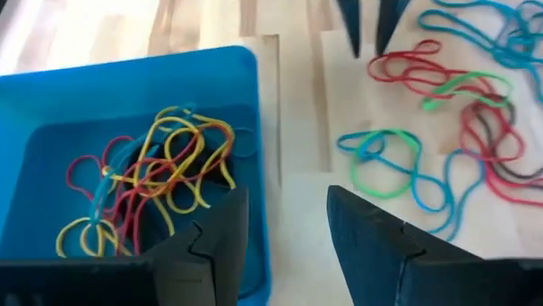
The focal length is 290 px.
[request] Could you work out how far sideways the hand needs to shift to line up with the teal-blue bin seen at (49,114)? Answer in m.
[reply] Around 0.213 meters left.
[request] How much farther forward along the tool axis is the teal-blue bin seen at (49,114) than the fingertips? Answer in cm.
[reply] Still 17.0 centimeters.
